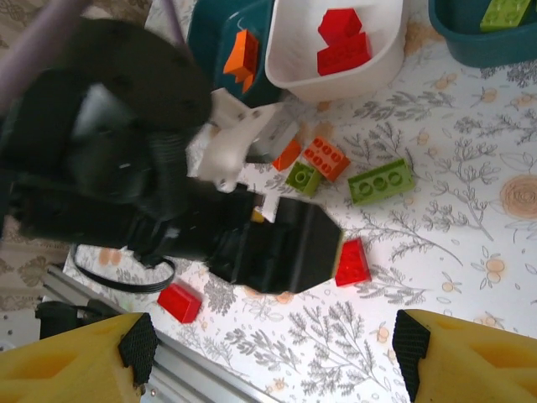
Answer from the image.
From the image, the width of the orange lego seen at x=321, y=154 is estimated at 31 mm.
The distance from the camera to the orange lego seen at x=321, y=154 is 383 mm.
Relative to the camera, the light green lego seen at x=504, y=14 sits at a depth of 302 mm.
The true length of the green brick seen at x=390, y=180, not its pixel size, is 64 mm.
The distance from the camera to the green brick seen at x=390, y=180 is 339 mm.
